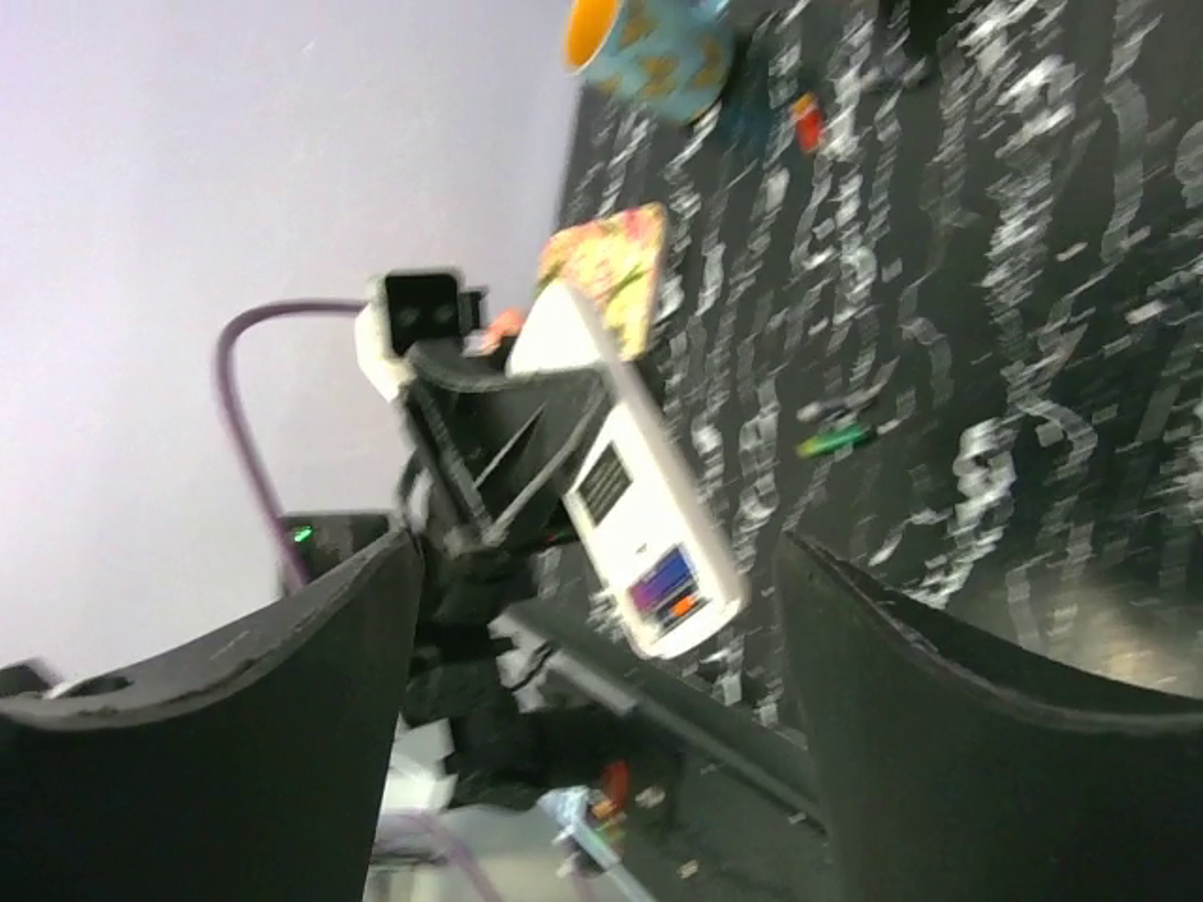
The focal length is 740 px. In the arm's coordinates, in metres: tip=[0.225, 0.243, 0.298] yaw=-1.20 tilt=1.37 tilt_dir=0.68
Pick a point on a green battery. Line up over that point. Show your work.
Green battery: pixel (850, 436)
Where the gripper would land: (1190, 628)
Offset right in the image ≈ -0.141 m
Offset up in the image ≈ 0.126 m
Image right, in the arm's axes = (cos(yaw), sin(yaw)) = (cos(-1.20), sin(-1.20)) = (0.362, -0.932)
Image up, in the arm's axes = (-sin(yaw), cos(yaw)) = (0.932, 0.362)
Move = offset right · image right + offset up · image up = -0.141 · (0.362, -0.932) + 0.126 · (0.932, 0.362) = (0.066, 0.177) m
Goal = tip + move = (0.225, 0.243) + (0.066, 0.177) = (0.291, 0.420) m
Length of the move = √(0.066² + 0.177²) = 0.189 m
Lined up before moving (within 0.02 m)? 0.189 ≥ 0.02, so no
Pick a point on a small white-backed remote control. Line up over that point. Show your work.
Small white-backed remote control: pixel (653, 544)
Where the gripper would land: (1190, 628)
Offset right in the image ≈ -0.064 m
Offset up in the image ≈ 0.022 m
Image right, in the arm's axes = (cos(yaw), sin(yaw)) = (cos(-1.20), sin(-1.20)) = (0.362, -0.932)
Image up, in the arm's axes = (-sin(yaw), cos(yaw)) = (0.932, 0.362)
Move = offset right · image right + offset up · image up = -0.064 · (0.362, -0.932) + 0.022 · (0.932, 0.362) = (-0.003, 0.068) m
Goal = tip + move = (0.225, 0.243) + (-0.003, 0.068) = (0.222, 0.311) m
Length of the move = √((-0.003)² + 0.068²) = 0.068 m
Lined up before moving (within 0.02 m)? 0.068 ≥ 0.02, so no
